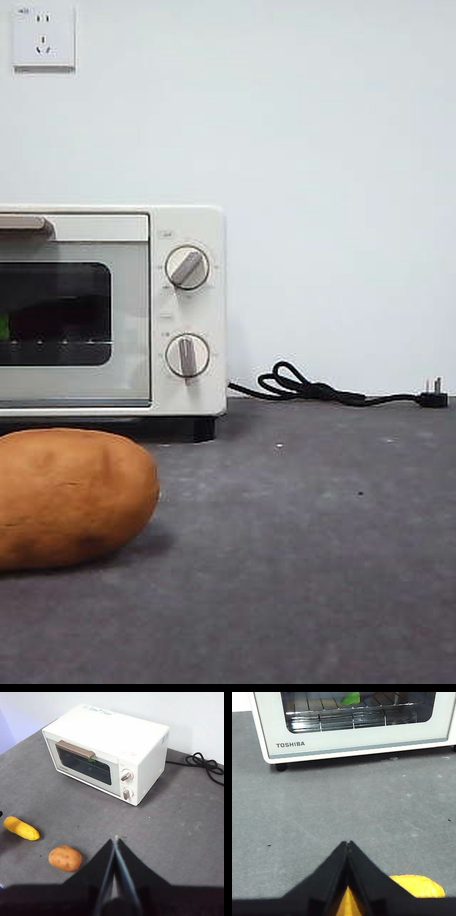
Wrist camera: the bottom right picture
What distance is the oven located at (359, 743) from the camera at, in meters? 0.398 meters from the camera.
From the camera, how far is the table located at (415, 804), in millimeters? It's roughly 342 millimeters from the lens.
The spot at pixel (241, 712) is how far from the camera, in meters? Its depth is about 0.686 meters.
